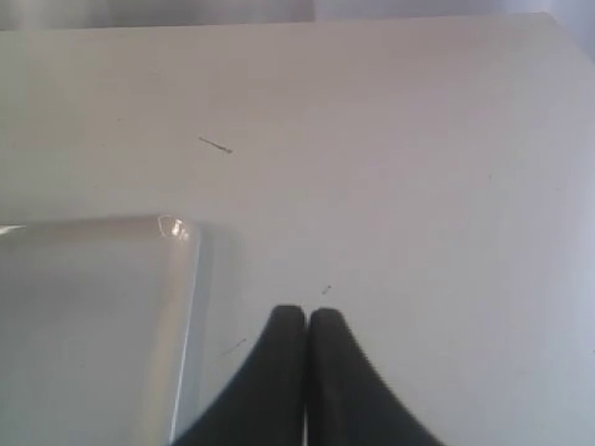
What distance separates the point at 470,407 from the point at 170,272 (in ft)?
0.61

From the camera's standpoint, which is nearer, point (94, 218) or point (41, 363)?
point (41, 363)

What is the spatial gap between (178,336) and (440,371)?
0.453ft

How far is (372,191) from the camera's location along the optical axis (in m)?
0.43

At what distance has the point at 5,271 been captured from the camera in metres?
0.39

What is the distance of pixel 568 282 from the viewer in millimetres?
354

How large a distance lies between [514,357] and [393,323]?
6.2 cm

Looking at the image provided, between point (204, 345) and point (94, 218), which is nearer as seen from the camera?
point (204, 345)

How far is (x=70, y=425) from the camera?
0.30m

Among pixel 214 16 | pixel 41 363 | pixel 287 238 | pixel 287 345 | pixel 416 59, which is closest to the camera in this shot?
pixel 287 345

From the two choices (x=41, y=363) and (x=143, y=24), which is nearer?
(x=41, y=363)

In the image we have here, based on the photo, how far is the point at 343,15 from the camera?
719 millimetres

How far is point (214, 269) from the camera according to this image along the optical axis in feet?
1.24

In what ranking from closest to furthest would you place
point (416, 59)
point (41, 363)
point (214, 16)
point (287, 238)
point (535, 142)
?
point (41, 363), point (287, 238), point (535, 142), point (416, 59), point (214, 16)

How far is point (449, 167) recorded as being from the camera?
452mm

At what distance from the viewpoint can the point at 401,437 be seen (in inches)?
2.99

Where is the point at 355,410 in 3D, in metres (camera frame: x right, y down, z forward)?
(0.007, 0.024, 0.082)

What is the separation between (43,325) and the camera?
1.151ft

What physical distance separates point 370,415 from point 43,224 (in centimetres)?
38.6

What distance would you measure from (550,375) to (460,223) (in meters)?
0.12

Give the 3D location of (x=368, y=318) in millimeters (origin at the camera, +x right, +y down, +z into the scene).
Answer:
(39, 52, 340)

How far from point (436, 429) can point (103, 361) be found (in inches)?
6.69

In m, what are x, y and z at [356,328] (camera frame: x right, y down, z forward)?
(0.032, 0.057, 0.335)
